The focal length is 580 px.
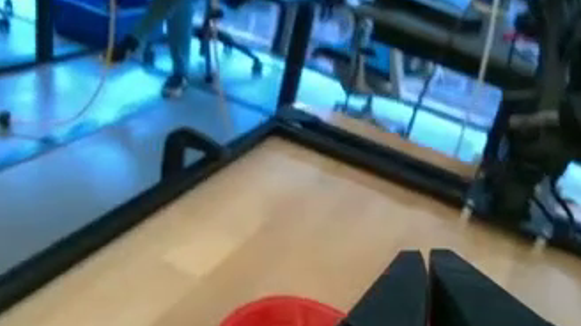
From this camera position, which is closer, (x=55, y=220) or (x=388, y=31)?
(x=388, y=31)

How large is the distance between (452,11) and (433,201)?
0.528 m

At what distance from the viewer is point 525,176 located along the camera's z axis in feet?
2.428

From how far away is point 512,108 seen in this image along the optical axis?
0.564 m

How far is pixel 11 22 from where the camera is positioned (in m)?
3.438

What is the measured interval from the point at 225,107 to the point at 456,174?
91.76 inches

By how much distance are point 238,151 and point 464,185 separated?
33.6 centimetres

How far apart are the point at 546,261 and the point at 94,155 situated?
6.721 feet

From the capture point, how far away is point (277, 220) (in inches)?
27.04

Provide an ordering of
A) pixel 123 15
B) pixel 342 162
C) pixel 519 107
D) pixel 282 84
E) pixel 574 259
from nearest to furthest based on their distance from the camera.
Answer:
pixel 519 107 → pixel 574 259 → pixel 342 162 → pixel 282 84 → pixel 123 15

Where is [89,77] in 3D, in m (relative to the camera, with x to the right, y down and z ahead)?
(-1.023, -0.441, 3.079)

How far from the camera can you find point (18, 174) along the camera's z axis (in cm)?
219.4

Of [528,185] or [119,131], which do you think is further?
[119,131]

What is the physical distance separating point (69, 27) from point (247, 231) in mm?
3089

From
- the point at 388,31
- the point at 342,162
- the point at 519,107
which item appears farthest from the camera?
the point at 388,31

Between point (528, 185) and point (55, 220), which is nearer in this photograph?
point (528, 185)

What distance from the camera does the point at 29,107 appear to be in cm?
266.7

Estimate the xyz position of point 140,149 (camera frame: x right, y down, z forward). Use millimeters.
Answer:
(-634, -56, 2546)

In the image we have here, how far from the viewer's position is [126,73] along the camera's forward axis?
3227 millimetres

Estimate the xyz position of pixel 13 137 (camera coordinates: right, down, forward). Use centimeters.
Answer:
(-109.7, -10.1, 241.1)

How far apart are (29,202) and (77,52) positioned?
146.7 centimetres

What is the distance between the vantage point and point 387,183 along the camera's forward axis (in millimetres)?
827

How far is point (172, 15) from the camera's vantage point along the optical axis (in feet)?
9.733
